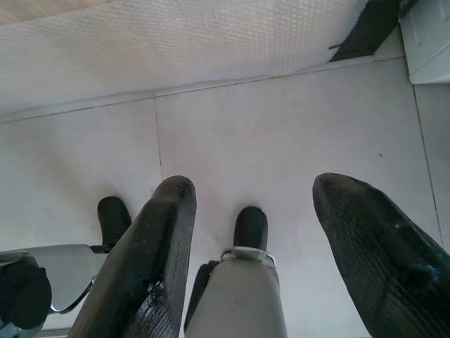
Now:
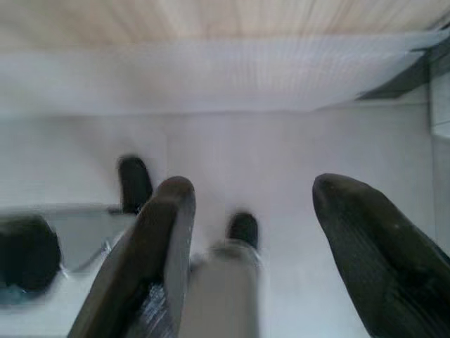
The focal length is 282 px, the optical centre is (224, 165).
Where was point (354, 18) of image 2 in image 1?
out of view
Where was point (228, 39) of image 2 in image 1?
out of view
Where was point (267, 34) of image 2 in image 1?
out of view
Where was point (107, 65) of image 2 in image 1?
[65, 38]
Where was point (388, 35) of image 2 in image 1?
out of view
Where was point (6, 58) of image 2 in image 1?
out of view
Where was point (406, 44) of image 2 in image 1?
out of view
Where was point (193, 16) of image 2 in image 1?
out of view
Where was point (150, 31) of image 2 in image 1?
out of view
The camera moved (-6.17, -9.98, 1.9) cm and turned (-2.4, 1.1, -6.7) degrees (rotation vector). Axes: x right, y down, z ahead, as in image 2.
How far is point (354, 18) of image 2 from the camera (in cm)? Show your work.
Match in image 1: out of view, so can't triangulate
Estimated depth ≈ 28.1 cm
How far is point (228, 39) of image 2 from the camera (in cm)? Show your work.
Match in image 1: out of view, so can't triangulate
Estimated depth ≈ 32.7 cm
